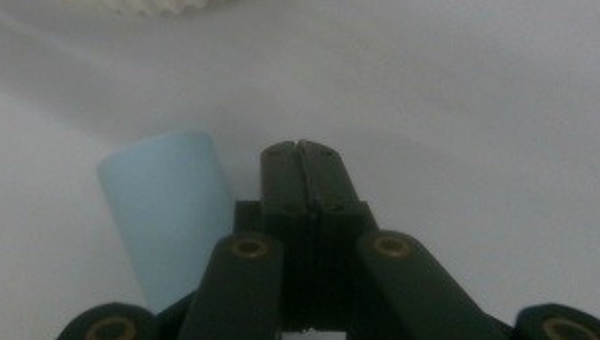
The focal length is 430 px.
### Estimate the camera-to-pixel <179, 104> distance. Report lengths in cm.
13.2

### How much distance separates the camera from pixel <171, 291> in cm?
12.0

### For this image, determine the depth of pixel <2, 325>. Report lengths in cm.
11.9

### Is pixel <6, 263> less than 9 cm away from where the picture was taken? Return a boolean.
false

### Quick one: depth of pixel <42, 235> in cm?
12.3

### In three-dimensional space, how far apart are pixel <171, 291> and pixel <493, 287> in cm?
9.2

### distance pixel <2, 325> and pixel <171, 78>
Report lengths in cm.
8.8

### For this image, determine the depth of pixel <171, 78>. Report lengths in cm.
13.3

